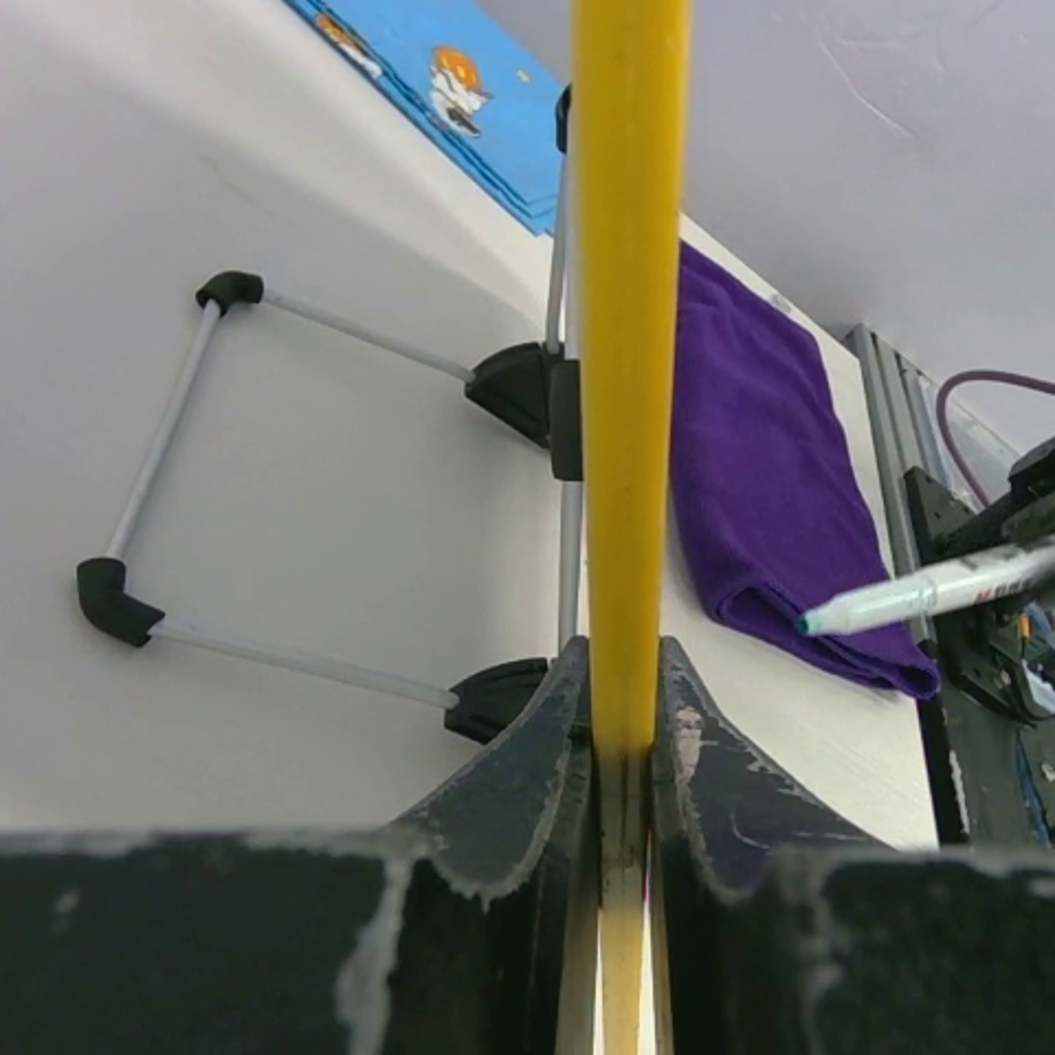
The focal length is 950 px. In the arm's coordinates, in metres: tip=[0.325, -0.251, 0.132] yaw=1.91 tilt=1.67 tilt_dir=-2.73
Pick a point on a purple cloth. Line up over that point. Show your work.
Purple cloth: pixel (774, 522)
Where the gripper would land: (315, 936)
Error right in the image ≈ 0.169 m
Error up in the image ≈ 0.238 m
Image right, in the arm's axes = (cos(yaw), sin(yaw)) = (cos(1.91), sin(1.91)) = (-0.333, 0.943)
Image up, in the arm's axes = (-sin(yaw), cos(yaw)) = (-0.943, -0.333)
Move = error right × image right + error up × image up = 0.169 × (-0.333, 0.943) + 0.238 × (-0.943, -0.333) = (-0.281, 0.080) m
Target = tip + move = (0.325, -0.251) + (-0.281, 0.080) = (0.044, -0.171) m
Distance to move = √((-0.281)² + 0.080²) = 0.292 m
Lined up before the move (within 0.02 m)? 0.292 ≥ 0.02, so no
